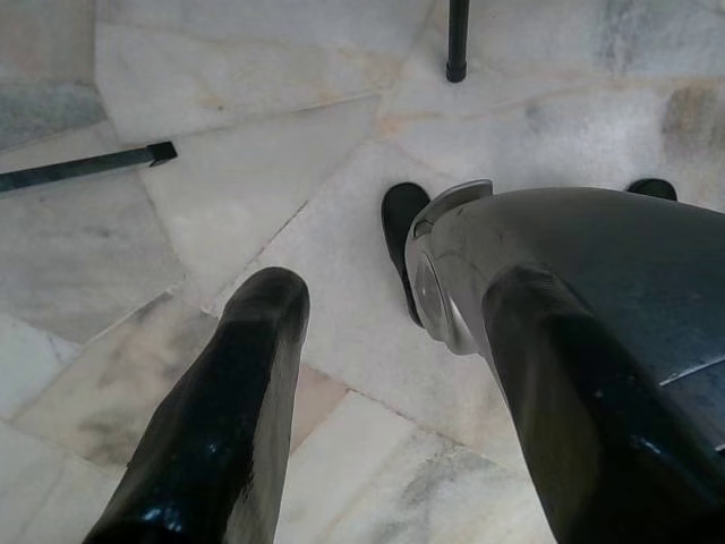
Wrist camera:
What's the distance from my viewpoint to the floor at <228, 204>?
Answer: 0.584 m.
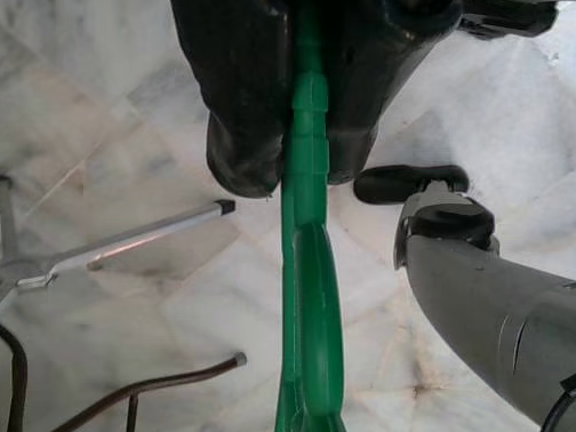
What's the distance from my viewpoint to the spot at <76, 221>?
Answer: 0.860 m.
